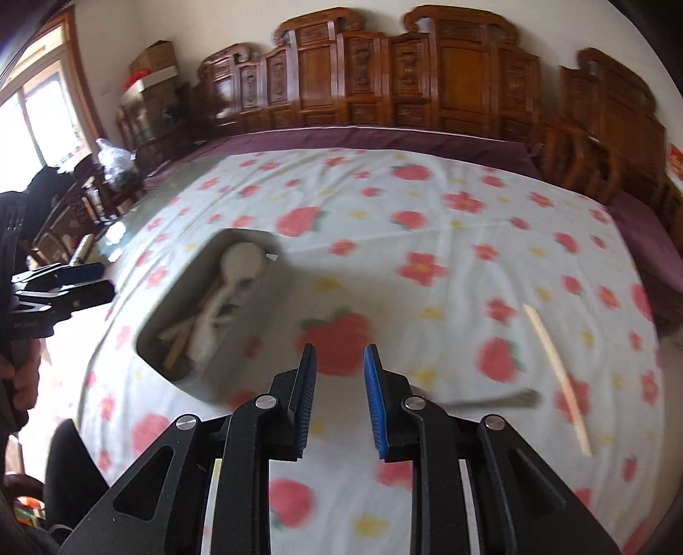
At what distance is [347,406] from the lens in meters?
0.219

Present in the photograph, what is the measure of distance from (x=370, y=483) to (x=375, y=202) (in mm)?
389

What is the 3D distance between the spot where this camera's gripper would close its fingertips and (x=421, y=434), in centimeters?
7.0

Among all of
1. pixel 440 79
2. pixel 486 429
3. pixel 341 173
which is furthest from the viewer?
pixel 440 79

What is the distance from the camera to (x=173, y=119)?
3.928 feet

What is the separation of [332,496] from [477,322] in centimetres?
22.0

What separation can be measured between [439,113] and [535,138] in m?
0.431

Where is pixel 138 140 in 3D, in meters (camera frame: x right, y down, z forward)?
(-1.408, -1.031, 1.203)

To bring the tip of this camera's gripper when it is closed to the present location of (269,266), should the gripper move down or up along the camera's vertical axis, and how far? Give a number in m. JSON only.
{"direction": "up", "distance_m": 0.060}

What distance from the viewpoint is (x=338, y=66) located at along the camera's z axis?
92.4 centimetres

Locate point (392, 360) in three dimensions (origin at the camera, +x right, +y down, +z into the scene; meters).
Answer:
(0.050, 0.070, 0.242)

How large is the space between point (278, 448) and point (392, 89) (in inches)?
50.48

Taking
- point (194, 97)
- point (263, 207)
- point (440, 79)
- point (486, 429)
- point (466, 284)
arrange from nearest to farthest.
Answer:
1. point (486, 429)
2. point (466, 284)
3. point (263, 207)
4. point (440, 79)
5. point (194, 97)

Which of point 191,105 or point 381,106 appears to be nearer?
point 381,106

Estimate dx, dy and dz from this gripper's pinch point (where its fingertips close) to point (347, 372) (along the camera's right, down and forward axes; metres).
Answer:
(0.006, 0.044, 0.112)

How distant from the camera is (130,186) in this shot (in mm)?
1253

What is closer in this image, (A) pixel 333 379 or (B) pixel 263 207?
(A) pixel 333 379

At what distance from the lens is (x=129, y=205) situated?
127.8 cm

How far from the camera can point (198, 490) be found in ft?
0.157

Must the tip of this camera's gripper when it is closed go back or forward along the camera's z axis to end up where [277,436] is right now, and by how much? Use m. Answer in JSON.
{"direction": "back", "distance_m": 0.063}

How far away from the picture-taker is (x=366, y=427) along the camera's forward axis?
8.05 inches

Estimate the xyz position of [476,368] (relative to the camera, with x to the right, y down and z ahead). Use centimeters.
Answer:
(13.2, 7.7, 22.1)

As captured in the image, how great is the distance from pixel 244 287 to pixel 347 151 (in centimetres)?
44.2

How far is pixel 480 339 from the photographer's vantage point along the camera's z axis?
0.239 metres

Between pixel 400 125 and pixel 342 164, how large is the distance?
72.2 centimetres

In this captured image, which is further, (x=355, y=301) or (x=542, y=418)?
(x=355, y=301)

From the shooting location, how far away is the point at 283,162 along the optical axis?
0.590 m
